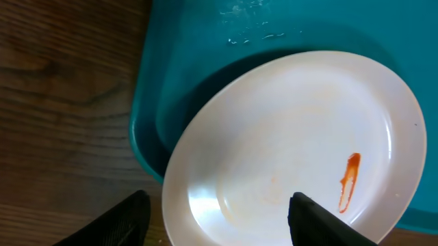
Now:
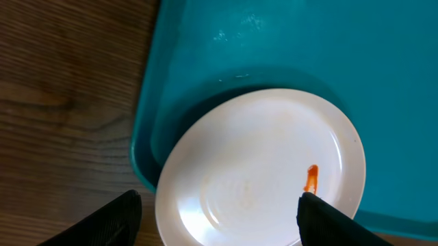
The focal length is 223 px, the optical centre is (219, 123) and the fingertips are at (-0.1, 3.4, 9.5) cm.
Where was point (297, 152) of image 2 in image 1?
[337, 137]
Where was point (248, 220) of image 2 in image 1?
[271, 216]
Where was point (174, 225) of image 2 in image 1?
[183, 221]
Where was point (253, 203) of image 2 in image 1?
[278, 198]
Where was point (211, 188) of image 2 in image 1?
[230, 179]
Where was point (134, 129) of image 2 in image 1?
[133, 106]
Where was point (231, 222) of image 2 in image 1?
[250, 217]
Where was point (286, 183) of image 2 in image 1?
[320, 174]
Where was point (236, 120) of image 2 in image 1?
[263, 96]
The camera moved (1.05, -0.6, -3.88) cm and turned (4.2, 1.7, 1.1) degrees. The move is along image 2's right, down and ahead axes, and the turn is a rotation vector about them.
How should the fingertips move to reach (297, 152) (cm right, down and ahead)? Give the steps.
Match in image 1: (337, 137)
Lens distortion: small
With the camera's turn undone = (337, 137) rotated by (-4.2, -1.7, -1.1) degrees = (330, 151)
Shift in x = 330 − 297 = 33 px
Pixels from centre = 330 − 219 = 111 px
Depth = (focal length × move right − pixels from centre × move ahead) / shift = (223 × 1.05 − 111 × (-3.88)) / 33 = (234.15 − (-430.68)) / 33 = 664.83 / 33 = 20.1 cm
Right of the camera = (x − centre x) × depth / focal length = (297 − 219) × 20.1 / 223 = 7.0 cm
Down from the camera = (y − centre y) × depth / focal length = (152 − 123) × 20.1 / 223 = 2.6 cm
From the fingertips = (right, down, depth) − fingertips = (7.0, 2.6, 20.1) − (-0.1, 3.4, 9.5) = (7.1, -0.8, 10.6) cm
Between the fingers? no
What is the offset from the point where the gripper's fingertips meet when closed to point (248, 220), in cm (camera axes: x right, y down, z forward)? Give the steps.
Match in image 1: (271, 216)
Lens distortion: small
With the camera's turn undone = (271, 216) rotated by (-4.2, -1.7, -1.1) degrees = (268, 234)
Shift in x = 268 − 248 = 20 px
Pixels from centre = 268 − 219 = 49 px
Depth = (focal length × move right − pixels from centre × move ahead) / shift = (223 × 1.05 − 49 × (-3.88)) / 20 = (234.15 − (-190.12)) / 20 = 424.27 / 20 = 21.2 cm
Right of the camera = (x − centre x) × depth / focal length = (248 − 219) × 21.2 / 223 = 2.8 cm
Down from the camera = (y − centre y) × depth / focal length = (220 − 123) × 21.2 / 223 = 9.2 cm
From the fingertips = (right, down, depth) − fingertips = (2.8, 9.2, 21.2) − (-0.1, 3.4, 9.5) = (2.9, 5.8, 11.7) cm
Between the fingers? no
